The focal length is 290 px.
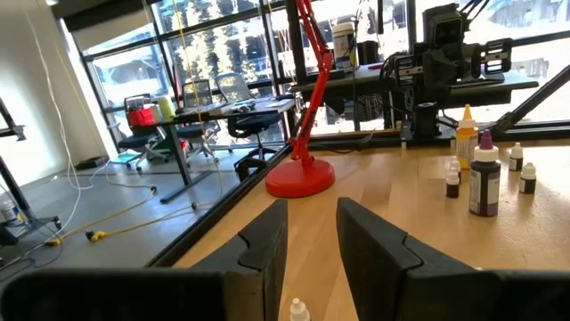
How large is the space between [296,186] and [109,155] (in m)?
4.38

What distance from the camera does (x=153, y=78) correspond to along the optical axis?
3.71 meters

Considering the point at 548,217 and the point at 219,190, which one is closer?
the point at 548,217

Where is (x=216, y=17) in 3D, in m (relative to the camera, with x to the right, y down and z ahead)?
(-0.782, -1.616, 3.168)

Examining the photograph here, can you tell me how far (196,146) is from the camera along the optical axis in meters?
3.63

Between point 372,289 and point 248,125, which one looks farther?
point 248,125

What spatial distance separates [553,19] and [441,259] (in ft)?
9.73

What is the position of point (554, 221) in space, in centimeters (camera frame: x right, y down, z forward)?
(35.4, 7.7, 37.8)

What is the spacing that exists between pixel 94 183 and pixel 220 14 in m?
2.49

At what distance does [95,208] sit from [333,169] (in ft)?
9.54

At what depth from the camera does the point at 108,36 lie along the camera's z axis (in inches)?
133.88

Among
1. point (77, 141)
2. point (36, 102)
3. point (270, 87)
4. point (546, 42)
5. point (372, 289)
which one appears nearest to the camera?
point (372, 289)

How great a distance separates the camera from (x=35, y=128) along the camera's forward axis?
3.57 m

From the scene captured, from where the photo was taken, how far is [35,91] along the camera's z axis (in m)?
3.54

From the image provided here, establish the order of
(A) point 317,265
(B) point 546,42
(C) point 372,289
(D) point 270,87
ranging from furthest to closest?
(D) point 270,87 > (B) point 546,42 > (A) point 317,265 > (C) point 372,289

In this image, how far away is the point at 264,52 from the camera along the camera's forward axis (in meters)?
3.17

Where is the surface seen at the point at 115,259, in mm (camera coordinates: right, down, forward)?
(-1131, 631, 1877)

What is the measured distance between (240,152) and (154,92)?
57.01 inches

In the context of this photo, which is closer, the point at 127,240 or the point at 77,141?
the point at 127,240

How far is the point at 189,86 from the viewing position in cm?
330.3

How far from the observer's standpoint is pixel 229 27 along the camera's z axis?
3174 mm

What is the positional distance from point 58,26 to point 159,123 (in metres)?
2.76

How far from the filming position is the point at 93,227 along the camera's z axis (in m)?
2.36
